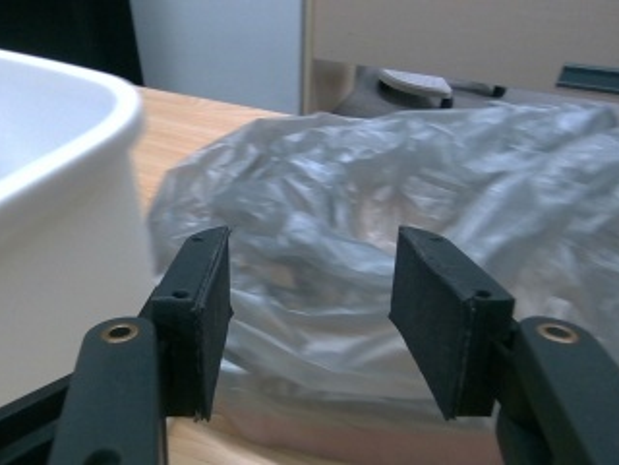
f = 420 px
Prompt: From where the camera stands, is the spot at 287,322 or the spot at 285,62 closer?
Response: The spot at 287,322 is nearer the lens.

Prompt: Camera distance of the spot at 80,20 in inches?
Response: It's roughly 52.2 inches from the lens.

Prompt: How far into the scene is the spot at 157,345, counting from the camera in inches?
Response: Somewhere near 2.7 inches.

